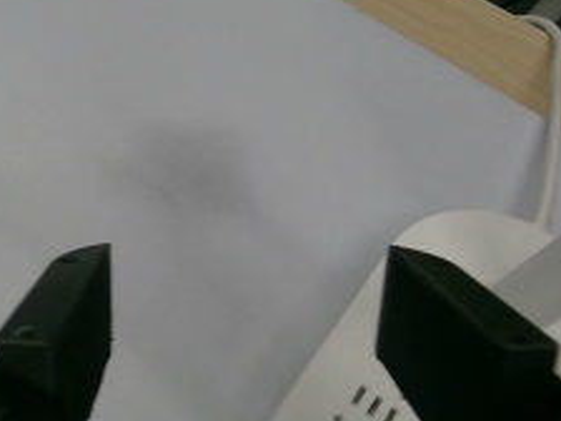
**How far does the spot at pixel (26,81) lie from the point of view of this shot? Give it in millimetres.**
roughly 282 millimetres

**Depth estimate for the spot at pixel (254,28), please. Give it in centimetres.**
roughly 32.9 centimetres

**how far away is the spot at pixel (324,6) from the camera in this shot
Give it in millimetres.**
roughly 348 millimetres

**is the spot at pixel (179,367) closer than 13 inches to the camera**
yes

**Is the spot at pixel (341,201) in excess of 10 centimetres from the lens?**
yes

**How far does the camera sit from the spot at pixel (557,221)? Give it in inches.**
roughly 11.5 inches

